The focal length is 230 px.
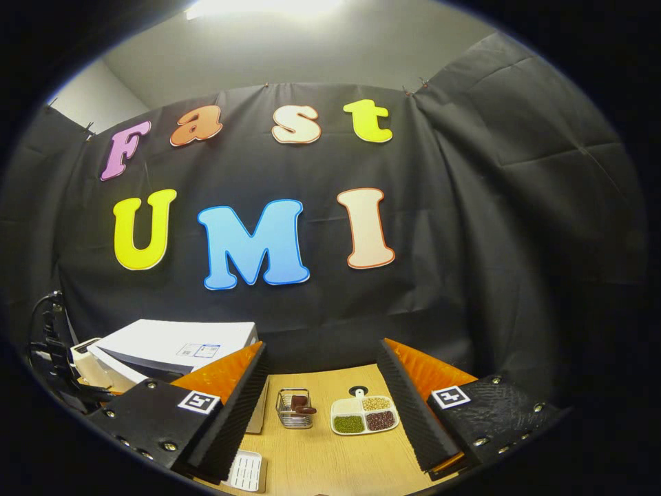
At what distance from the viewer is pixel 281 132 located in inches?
27.78

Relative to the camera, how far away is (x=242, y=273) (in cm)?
64.2

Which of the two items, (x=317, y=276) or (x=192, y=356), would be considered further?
(x=317, y=276)

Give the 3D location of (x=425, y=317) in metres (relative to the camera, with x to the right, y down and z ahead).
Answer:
(0.351, 0.285, 0.722)

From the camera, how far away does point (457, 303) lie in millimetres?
699

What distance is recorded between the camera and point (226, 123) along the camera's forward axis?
0.662 meters

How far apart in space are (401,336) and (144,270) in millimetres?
953

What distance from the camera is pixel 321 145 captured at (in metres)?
0.731

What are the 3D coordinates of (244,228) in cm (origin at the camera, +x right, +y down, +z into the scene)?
(-26.9, -7.1, 65.6)

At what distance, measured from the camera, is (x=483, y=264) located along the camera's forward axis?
61.0 cm

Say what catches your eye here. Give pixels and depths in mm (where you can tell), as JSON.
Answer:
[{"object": "wire rack", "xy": [292, 408]}, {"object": "divided dish", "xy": [363, 414], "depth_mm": 382}]

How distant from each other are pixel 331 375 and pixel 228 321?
390 millimetres

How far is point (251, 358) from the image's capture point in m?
0.117

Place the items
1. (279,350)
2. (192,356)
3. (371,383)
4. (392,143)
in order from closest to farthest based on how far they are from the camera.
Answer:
(192,356) < (371,383) < (279,350) < (392,143)

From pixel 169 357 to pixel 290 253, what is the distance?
48.4cm

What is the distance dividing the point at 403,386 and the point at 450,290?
0.751 m

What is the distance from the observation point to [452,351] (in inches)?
26.53
